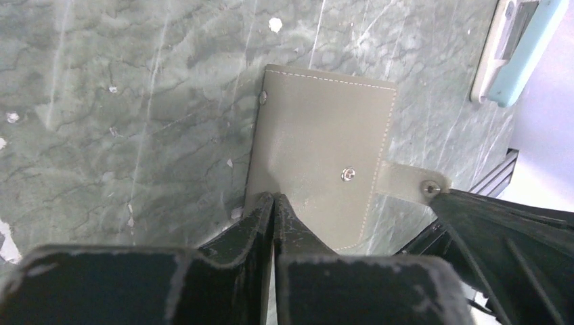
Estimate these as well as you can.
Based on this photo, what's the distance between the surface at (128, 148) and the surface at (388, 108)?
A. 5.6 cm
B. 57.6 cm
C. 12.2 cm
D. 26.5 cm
C. 12.2 cm
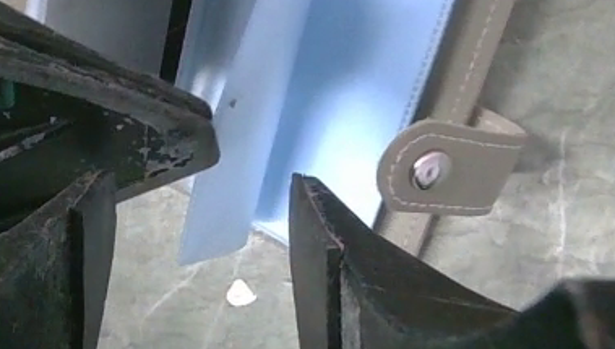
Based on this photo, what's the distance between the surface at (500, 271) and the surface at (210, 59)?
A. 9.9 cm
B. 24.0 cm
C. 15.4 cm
A. 9.9 cm
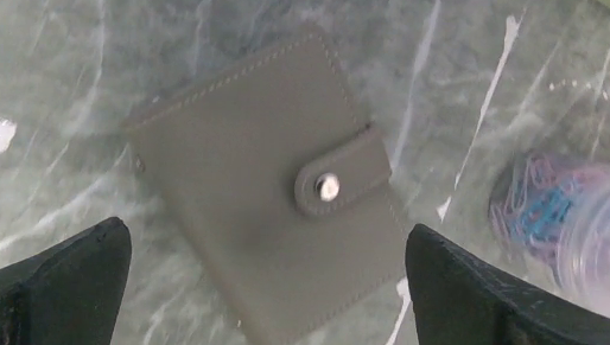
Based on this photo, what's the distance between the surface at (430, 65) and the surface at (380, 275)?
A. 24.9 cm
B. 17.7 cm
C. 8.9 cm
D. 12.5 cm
C. 8.9 cm
